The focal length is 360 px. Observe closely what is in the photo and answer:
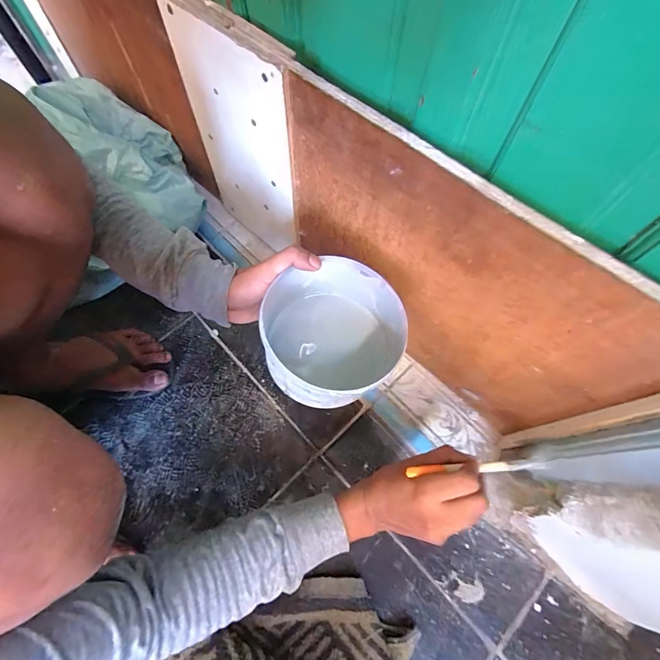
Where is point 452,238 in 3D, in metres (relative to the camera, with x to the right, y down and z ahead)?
(0.107, -0.080, 0.314)

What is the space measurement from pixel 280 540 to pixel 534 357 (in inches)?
11.85

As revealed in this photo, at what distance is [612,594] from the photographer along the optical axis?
402 mm

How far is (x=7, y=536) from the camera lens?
151mm

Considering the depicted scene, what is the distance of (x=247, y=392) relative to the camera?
54.4 cm

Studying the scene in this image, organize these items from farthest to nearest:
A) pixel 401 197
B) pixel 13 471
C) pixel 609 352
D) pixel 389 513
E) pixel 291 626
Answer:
pixel 291 626 > pixel 389 513 > pixel 401 197 > pixel 609 352 > pixel 13 471

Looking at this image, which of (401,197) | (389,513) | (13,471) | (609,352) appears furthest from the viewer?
(389,513)

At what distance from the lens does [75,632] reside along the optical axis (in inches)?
9.34

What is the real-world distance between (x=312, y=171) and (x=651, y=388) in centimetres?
36.4

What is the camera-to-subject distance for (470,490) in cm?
32.6

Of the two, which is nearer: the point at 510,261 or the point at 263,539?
the point at 510,261

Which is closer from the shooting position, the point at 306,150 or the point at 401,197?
the point at 401,197

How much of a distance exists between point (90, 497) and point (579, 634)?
55.8 cm

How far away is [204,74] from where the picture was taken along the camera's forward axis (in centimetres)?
40.1

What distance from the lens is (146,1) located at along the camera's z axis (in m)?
0.395

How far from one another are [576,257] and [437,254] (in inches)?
4.72

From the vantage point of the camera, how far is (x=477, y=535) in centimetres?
46.8

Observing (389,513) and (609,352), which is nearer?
(609,352)

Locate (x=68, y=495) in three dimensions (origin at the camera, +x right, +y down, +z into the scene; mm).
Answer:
(-126, 80, 173)

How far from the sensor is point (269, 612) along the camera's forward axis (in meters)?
0.414

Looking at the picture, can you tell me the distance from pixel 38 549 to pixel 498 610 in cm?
49.8

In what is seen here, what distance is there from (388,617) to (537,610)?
0.597 feet

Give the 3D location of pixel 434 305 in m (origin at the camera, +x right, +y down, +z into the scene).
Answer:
(0.117, -0.027, 0.404)
